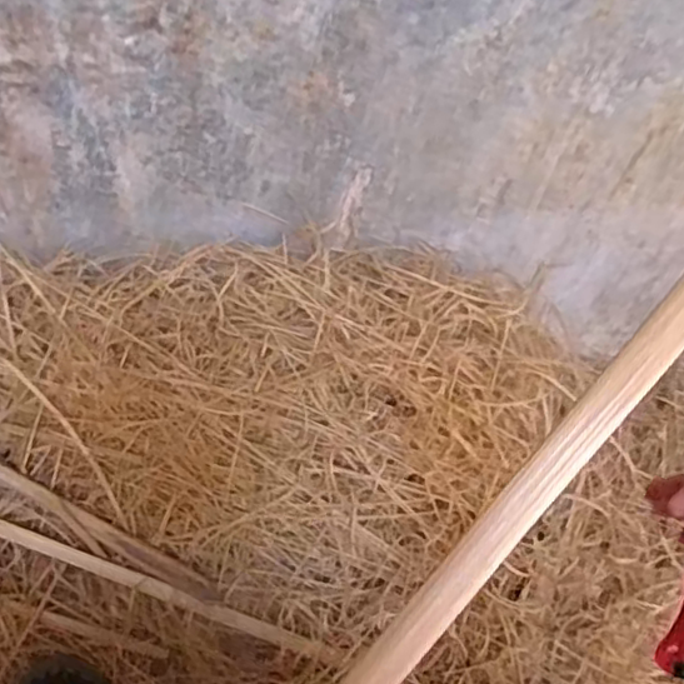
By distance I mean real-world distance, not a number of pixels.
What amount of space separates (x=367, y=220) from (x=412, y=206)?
0.055 m

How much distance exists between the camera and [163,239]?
0.902 metres

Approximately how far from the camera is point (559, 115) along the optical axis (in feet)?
2.750

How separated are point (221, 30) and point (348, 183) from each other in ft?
0.741

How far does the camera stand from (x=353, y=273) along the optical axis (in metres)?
0.931

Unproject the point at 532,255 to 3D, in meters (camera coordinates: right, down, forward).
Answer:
(0.238, -0.102, 1.010)

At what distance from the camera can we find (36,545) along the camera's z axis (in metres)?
0.811

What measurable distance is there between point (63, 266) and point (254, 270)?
9.38 inches

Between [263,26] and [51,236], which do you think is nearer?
[263,26]

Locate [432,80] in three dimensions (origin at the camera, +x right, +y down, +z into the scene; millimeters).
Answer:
(83, -249, 793)

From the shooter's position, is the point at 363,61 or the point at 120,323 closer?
the point at 363,61

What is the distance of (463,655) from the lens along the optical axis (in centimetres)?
82.4

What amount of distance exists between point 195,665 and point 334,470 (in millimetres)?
290

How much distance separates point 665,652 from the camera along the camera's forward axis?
1.398 ft

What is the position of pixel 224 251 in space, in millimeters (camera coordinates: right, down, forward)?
(-147, -105, 911)

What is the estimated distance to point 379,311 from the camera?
0.918m

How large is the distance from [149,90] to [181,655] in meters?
0.609

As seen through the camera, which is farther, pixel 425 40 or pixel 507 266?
pixel 507 266

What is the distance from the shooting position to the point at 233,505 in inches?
34.26

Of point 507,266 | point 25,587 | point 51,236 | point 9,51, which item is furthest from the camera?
point 507,266

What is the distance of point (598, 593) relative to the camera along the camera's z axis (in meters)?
0.916

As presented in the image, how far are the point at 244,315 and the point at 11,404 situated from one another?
31.1 cm

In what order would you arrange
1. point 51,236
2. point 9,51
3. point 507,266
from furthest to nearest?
point 507,266, point 51,236, point 9,51
